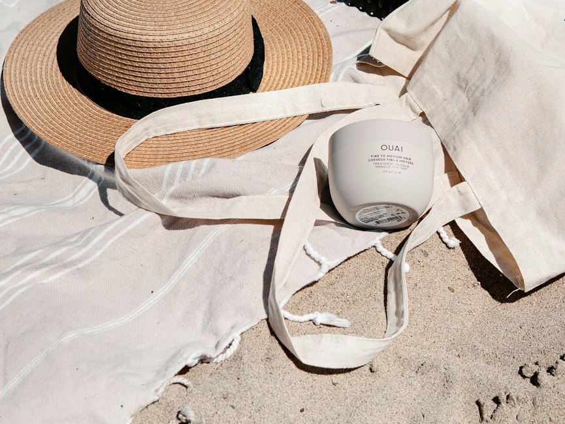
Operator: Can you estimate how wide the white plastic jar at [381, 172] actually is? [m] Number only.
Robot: 0.095
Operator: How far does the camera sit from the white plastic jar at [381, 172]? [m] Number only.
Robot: 0.984
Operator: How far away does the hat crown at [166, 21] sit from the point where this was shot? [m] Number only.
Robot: 1.026
